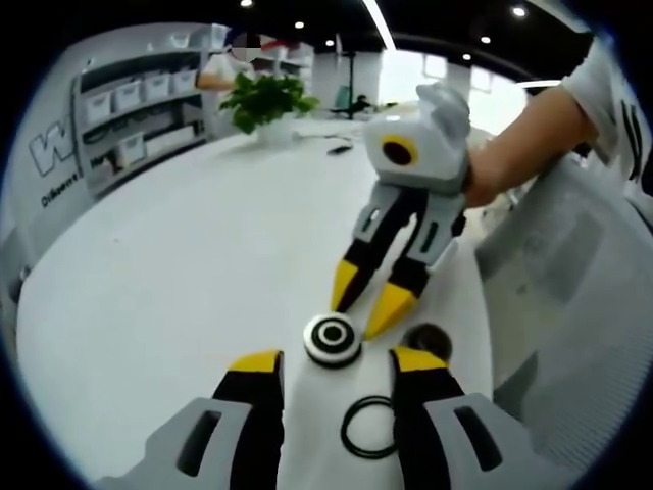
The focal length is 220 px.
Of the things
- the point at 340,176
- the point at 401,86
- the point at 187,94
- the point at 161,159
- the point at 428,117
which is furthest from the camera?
the point at 401,86

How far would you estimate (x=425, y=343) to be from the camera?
0.140m

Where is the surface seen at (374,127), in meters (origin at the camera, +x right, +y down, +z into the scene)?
(0.029, -0.087, 0.134)

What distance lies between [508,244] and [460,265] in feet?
0.263

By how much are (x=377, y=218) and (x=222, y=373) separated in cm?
18.0

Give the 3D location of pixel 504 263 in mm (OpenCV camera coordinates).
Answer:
(225, 16, 221)

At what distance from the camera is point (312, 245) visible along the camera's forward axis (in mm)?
260

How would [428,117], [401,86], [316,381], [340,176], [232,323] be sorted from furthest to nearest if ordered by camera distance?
[401,86]
[340,176]
[232,323]
[316,381]
[428,117]

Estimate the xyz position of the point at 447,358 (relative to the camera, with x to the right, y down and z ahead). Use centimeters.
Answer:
(8.4, 7.9, 13.1)

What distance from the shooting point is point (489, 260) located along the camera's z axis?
9.68 inches

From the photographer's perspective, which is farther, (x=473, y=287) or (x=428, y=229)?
(x=473, y=287)

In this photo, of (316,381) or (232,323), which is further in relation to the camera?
(232,323)

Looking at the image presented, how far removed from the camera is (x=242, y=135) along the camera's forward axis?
1072 millimetres

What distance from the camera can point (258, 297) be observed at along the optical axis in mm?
196

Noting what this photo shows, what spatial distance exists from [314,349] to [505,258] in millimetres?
259

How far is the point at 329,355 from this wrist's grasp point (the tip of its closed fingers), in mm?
24

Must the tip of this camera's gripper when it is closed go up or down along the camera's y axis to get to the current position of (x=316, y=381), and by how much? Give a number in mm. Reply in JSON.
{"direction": "down", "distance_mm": 35}

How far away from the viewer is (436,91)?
108 mm

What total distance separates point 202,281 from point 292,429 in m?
0.175

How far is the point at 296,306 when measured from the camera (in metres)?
0.190

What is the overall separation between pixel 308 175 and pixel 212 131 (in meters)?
1.669

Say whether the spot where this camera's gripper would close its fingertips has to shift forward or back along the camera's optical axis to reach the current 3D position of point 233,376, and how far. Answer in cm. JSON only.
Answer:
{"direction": "back", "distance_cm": 4.0}

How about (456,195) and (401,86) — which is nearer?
(456,195)

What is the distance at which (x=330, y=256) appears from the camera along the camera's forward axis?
0.244 m

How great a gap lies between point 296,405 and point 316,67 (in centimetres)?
495.6

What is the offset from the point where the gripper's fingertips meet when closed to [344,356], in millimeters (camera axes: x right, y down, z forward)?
(4, 13, 21)

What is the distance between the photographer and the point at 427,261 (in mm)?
143
